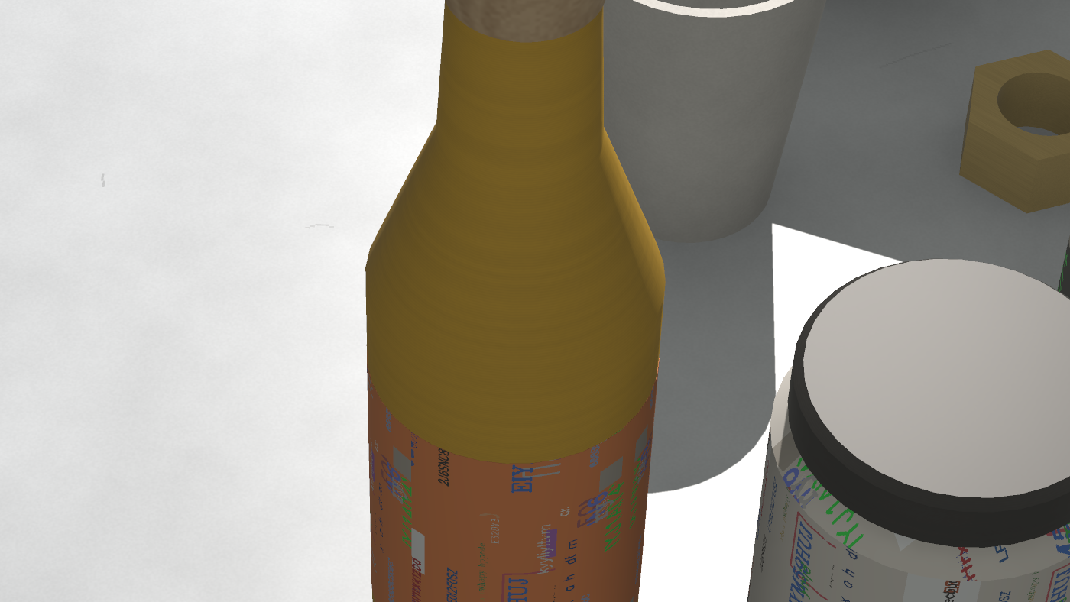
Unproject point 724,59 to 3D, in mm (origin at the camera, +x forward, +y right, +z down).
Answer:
(739, 47, -60)

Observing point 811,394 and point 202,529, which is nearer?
point 811,394

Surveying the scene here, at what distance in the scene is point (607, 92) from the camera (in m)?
0.766

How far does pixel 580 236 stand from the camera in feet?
1.862

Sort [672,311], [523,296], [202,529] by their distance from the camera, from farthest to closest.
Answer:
[672,311] → [202,529] → [523,296]

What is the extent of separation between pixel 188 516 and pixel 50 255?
0.097 metres

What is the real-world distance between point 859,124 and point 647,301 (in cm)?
25.7

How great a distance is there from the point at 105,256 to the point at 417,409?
21.8cm

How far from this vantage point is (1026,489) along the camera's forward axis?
1.904 ft

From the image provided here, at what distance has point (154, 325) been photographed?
77.3 cm

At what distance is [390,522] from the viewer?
2.068 feet

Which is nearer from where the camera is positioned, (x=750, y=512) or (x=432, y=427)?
(x=432, y=427)

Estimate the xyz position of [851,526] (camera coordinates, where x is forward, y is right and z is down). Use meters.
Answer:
(0.595, 0.063, 0.045)

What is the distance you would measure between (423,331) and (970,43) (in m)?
0.322

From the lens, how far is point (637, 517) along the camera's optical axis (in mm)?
635

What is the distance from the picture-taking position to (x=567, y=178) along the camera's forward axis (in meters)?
0.560

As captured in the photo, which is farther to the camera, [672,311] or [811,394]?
[672,311]

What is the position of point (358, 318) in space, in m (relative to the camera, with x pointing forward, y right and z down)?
(0.777, -0.046, 0.004)

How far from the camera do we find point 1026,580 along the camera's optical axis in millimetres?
593

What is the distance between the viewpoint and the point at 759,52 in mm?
740

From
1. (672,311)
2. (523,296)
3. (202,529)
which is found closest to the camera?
(523,296)

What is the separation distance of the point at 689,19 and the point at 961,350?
153 millimetres

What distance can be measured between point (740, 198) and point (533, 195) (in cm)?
23.5
